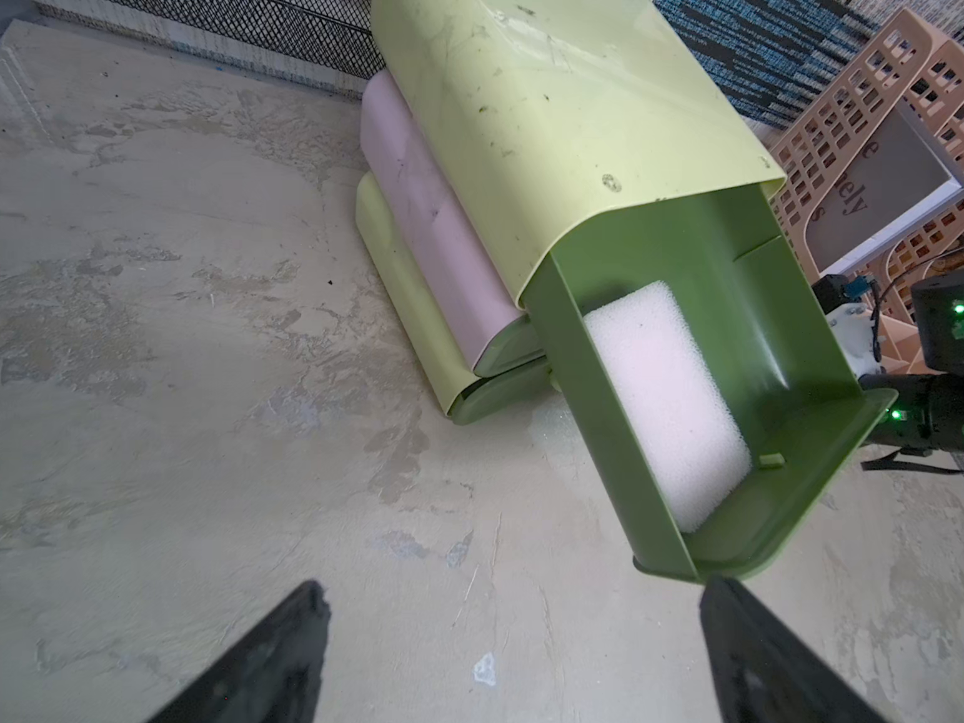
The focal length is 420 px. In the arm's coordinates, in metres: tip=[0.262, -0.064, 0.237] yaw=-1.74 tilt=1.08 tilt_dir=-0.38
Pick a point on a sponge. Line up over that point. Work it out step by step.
Sponge: pixel (686, 430)
Spot straight below the gripper: (396, 637)
Error right in the picture ≈ 0.111 m
Error up in the picture ≈ 0.081 m
Picture right, in the arm's axes = (cos(yaw), sin(yaw)) = (cos(-1.74), sin(-1.74)) = (-0.168, -0.986)
Picture up, in the arm's axes = (-sin(yaw), cos(yaw)) = (0.986, -0.168)
Move = error right * picture right + error up * picture up = 0.111 * (-0.168, -0.986) + 0.081 * (0.986, -0.168) = (0.061, -0.123) m
New position = tip + move = (0.262, -0.064) + (0.061, -0.123) = (0.323, -0.187) m
Distance to move = sqrt(0.061^2 + (-0.123)^2) = 0.137 m
Already lined up (within 0.02 m)? 0.137 >= 0.02, so no
